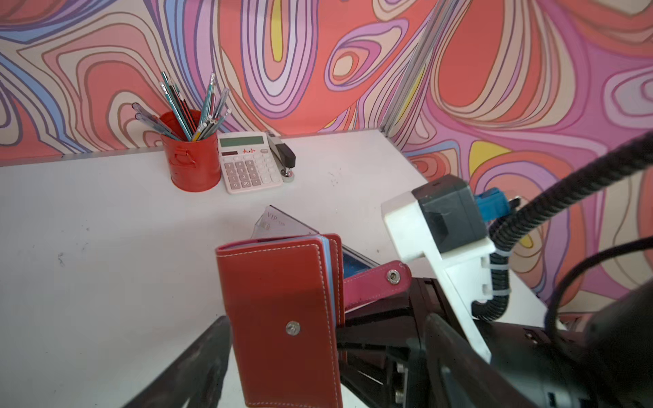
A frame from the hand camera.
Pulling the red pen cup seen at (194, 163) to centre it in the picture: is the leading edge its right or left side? right
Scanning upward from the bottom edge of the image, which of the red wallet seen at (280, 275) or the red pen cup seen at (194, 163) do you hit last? the red pen cup
